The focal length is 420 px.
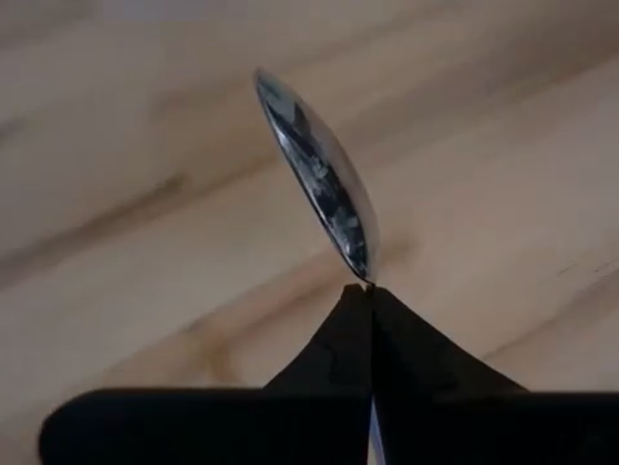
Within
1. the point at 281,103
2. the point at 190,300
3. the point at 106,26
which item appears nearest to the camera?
the point at 281,103

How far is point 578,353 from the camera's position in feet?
0.746

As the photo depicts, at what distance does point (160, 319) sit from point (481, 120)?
0.160 m

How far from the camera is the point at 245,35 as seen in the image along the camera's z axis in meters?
0.152

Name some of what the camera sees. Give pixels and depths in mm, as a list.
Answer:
- silver spoon [320, 181]: 93 mm

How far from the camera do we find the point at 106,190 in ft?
0.503

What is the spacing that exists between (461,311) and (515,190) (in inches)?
2.53

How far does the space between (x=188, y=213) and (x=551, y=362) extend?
0.679ft

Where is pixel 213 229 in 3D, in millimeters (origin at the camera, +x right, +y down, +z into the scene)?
(-37, -1, 165)

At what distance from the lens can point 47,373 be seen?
163mm

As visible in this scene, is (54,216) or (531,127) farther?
(531,127)

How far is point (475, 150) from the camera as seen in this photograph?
0.603 feet

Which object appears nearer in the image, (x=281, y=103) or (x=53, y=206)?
(x=281, y=103)

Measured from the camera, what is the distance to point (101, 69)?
0.145m

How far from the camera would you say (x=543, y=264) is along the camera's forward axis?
207 millimetres

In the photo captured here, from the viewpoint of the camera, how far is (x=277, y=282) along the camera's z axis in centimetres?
17.6

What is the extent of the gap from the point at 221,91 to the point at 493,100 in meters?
0.117

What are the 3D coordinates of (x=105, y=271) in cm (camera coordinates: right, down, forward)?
(-7.6, 1.5, 15.9)
